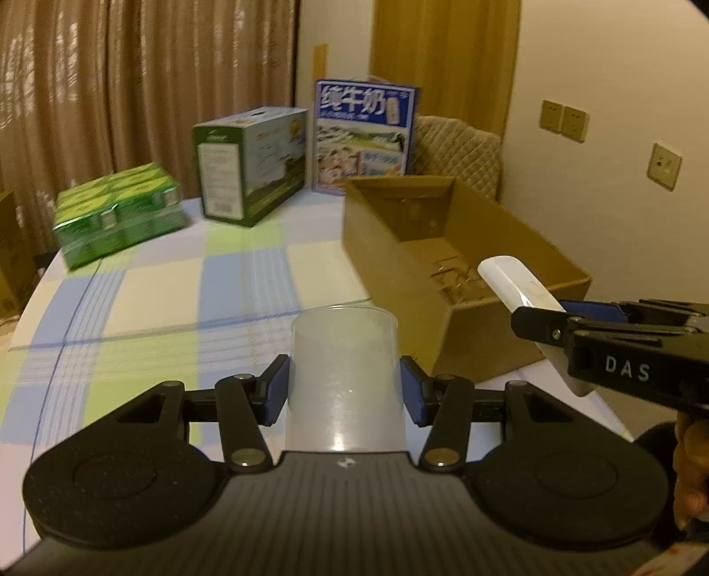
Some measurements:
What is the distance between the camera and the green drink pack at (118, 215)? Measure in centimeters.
49.2 centimeters

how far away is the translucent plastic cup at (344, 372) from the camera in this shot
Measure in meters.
0.131 meters

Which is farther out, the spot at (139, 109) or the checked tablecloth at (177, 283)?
the spot at (139, 109)

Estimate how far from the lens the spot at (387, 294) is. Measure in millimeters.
397 millimeters

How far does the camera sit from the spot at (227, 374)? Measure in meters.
0.347 meters

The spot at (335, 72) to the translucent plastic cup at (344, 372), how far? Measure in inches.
40.5 inches

